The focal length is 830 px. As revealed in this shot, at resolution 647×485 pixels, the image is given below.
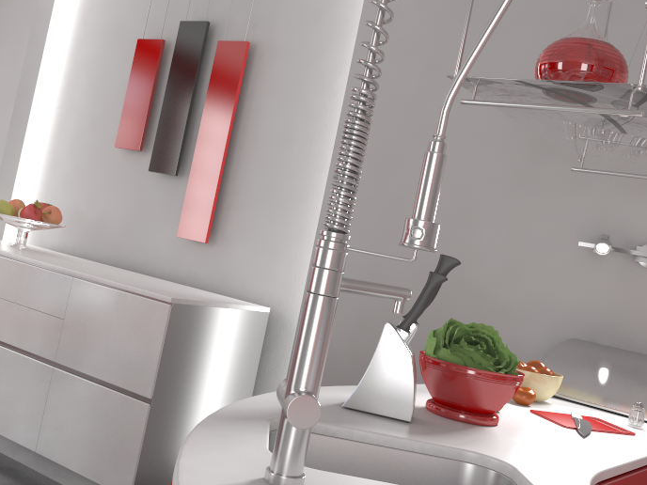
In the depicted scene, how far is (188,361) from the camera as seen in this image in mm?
3367

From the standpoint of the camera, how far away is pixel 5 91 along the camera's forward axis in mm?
4896

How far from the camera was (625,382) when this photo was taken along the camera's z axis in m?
2.41

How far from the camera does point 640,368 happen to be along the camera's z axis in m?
2.46

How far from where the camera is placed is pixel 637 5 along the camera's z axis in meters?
2.81

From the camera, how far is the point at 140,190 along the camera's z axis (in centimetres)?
443

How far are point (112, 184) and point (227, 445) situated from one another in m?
3.61

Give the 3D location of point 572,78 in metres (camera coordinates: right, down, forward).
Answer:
(0.55, -0.37, 1.84)

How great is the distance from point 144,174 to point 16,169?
97 centimetres

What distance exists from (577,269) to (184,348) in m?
1.55

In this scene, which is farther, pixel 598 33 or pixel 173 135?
pixel 173 135

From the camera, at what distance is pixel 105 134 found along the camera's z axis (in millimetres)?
4649

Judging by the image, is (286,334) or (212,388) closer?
(212,388)

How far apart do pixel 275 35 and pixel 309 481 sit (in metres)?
3.25

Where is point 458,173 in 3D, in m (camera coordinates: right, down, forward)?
(0.51, -0.26, 3.12)

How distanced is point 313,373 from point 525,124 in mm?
1480

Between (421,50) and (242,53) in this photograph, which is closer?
(421,50)

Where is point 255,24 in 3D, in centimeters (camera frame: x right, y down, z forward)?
(-34, -107, 411)

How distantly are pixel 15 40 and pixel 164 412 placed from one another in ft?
8.89

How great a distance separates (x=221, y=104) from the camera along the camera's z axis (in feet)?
13.4

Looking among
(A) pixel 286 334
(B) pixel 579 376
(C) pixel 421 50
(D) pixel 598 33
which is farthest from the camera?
(A) pixel 286 334

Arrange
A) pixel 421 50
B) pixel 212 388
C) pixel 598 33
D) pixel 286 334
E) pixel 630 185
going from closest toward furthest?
1. pixel 598 33
2. pixel 630 185
3. pixel 421 50
4. pixel 212 388
5. pixel 286 334

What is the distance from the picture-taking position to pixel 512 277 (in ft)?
9.66
